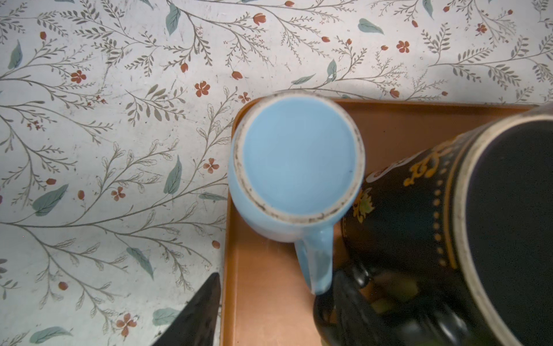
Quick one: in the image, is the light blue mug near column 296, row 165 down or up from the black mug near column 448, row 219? up
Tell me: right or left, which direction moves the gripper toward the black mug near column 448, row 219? right
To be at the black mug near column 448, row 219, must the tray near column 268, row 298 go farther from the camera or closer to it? closer
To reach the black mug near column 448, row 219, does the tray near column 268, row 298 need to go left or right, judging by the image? right
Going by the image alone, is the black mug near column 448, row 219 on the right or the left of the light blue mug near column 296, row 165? right
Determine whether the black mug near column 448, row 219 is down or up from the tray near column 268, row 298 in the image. up
